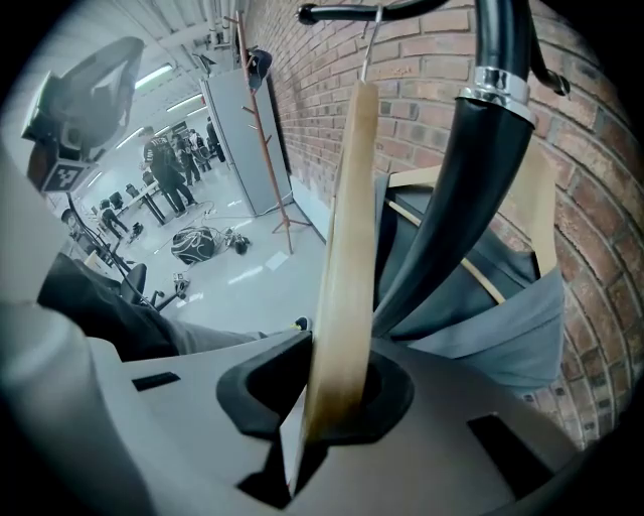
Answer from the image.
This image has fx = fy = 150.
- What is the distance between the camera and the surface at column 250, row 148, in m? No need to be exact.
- Somewhere near 1.21 m.
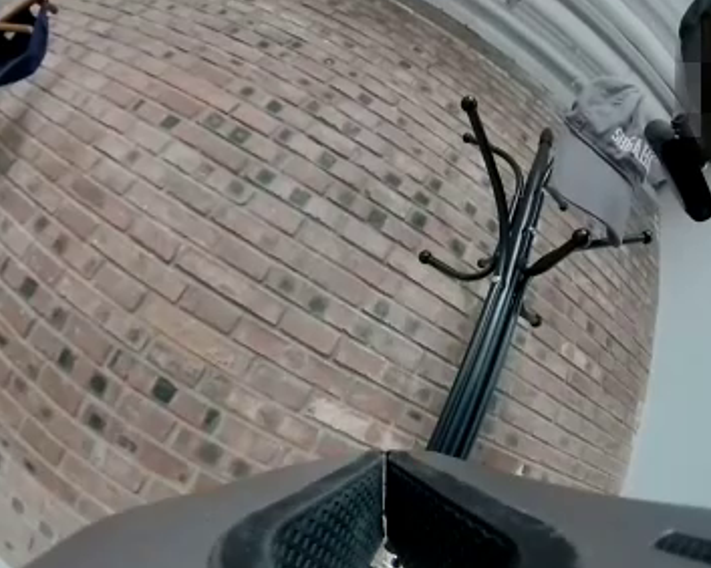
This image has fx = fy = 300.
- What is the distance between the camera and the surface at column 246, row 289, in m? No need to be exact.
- Somewhere near 0.57 m.
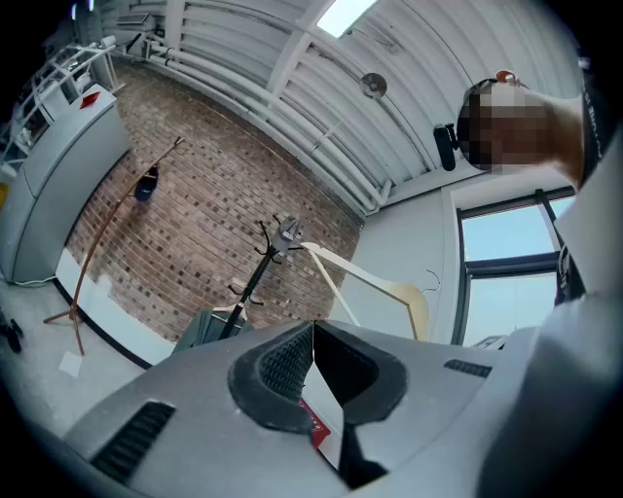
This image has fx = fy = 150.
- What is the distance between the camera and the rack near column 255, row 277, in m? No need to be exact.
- Somewhere near 0.94 m.
